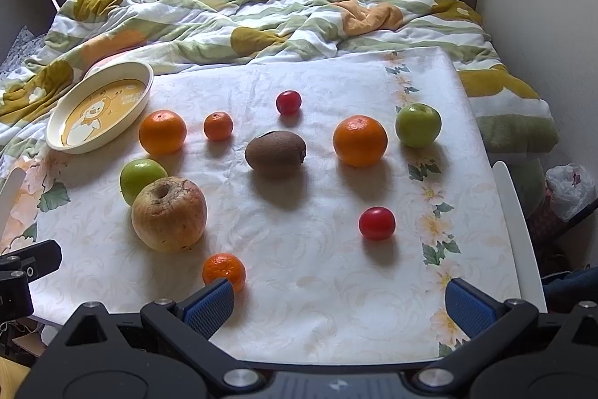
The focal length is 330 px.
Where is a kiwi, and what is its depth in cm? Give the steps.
Pixel: (276, 152)
Opposite edges: (244, 154), (305, 154)
Size in pixels = 305 - 244 = 61 px
Actual size ≈ 6.3 cm
Depth = focal length · actual size / size in pixels = 330 · 6.3 / 61 = 34.1 cm
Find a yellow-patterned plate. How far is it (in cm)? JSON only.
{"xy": [101, 113], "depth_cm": 39.5}
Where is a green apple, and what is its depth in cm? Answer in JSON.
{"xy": [141, 179], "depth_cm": 28.5}
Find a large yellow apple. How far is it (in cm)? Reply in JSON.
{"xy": [168, 214], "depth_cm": 24.6}
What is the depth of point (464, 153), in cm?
35.4
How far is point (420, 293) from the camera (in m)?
0.271
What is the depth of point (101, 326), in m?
0.067
